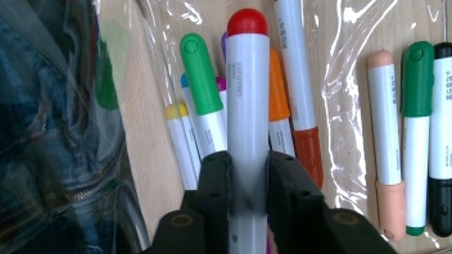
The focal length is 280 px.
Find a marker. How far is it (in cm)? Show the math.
Pixel: (389, 184)
Edge pixels: (379, 52), (394, 240)
Span in the image = sqrt((394 - 379)^2 + (240 - 52)^2) = 189 px
True span ≈ 13.6 cm
Depth = focal length * true span / span in the image = 280 * 13.6 / 189 = 20.1 cm
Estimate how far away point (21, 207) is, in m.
0.19
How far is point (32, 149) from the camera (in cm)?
21.0
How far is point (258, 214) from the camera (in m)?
0.11
